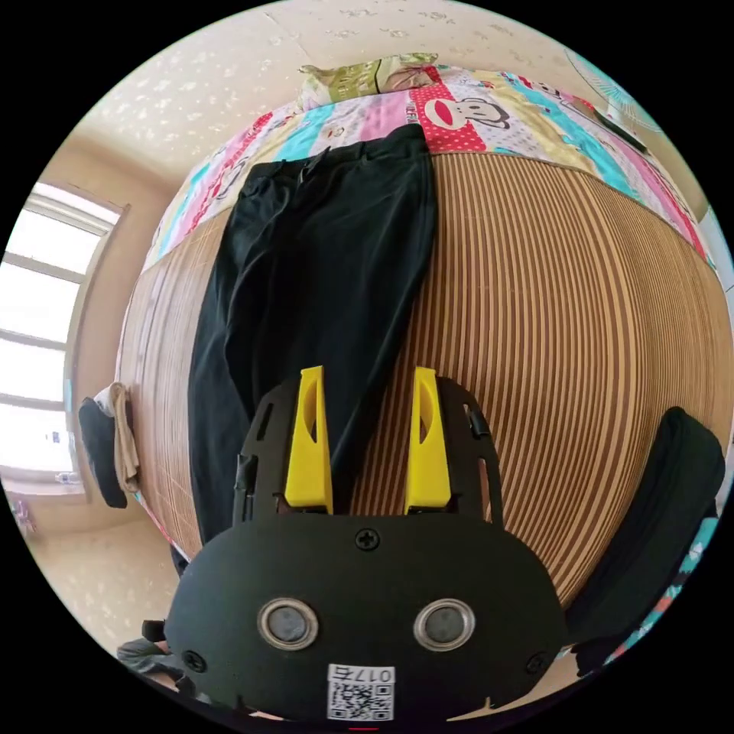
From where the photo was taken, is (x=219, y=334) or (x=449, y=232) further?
(x=219, y=334)

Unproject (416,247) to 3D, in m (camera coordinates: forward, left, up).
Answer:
(0.214, -0.055, 0.143)

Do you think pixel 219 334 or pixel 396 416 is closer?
pixel 396 416

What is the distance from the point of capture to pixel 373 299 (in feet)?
0.72

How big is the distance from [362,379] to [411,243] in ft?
0.54

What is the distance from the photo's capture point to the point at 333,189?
0.27 m

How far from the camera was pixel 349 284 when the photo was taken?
0.23 meters

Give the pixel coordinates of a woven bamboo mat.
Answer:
(550, 321)

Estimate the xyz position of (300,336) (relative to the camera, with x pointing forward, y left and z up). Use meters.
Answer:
(0.246, 0.078, 0.046)

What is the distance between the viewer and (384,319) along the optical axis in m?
0.21

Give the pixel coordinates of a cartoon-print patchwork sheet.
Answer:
(489, 108)

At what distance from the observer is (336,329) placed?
0.23 meters

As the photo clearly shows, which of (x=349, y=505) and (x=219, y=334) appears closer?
(x=349, y=505)

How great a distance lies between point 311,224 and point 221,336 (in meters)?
0.22

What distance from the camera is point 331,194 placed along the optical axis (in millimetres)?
273

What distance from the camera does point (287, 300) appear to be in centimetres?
25.9

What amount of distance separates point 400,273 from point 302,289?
12.5cm

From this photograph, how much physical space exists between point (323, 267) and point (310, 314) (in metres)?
0.06

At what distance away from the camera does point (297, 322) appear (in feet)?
0.82
